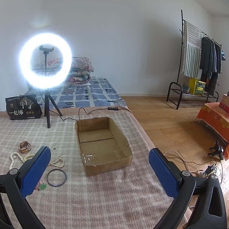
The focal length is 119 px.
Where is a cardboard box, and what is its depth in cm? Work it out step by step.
Pixel: (124, 142)
Edges: (79, 149), (125, 137)
Span in the image = √((125 − 79)² + (149 − 137)²) = 48 px
True span ≈ 18.7 cm
Depth = focal length × true span / span in the image = 119 × 18.7 / 48 = 46.4 cm
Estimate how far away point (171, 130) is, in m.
1.11
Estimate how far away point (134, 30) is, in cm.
145.1
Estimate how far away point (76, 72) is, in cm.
124.2
